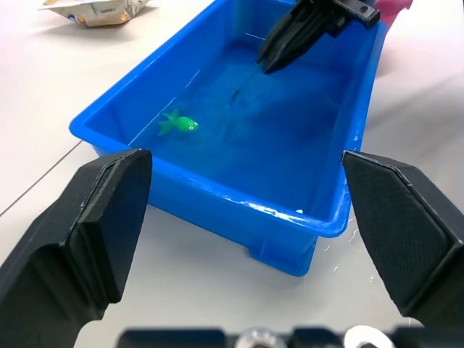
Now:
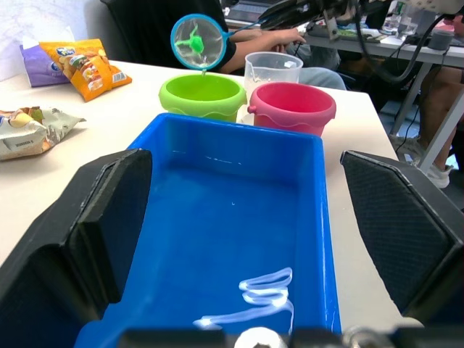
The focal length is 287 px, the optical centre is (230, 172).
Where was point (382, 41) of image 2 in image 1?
out of view
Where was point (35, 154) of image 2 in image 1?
[115, 23]
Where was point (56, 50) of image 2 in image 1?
out of view
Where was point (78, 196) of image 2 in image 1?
on the gripper
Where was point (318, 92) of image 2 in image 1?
out of view
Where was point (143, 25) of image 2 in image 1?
out of view
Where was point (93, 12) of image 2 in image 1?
out of view
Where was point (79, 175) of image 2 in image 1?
on the gripper
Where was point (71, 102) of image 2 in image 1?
out of view
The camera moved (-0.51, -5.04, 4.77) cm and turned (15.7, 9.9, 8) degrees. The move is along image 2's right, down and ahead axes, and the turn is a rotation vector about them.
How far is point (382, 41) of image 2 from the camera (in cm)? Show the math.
In image 1: out of view, so can't triangulate
Estimated depth: about 102.5 cm
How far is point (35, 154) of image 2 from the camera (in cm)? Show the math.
In image 1: (115, 23)
Lens distortion: small
Corrected for the turn = (115, 23) rotated by (-15.7, -9.9, -8) degrees = (52, 124)
Shift in y = 124 - 154 = -30 px
Pixels from centre = 124 - 172 = -48 px
Depth = (focal length * move down - pixels from centre * move ahead) / shift = (287 * (-5.04) - (-48) * 4.77) / (-30) = (-1446.48 - (-228.96)) / (-30) = -1217.52 / (-30) = 40.6 cm
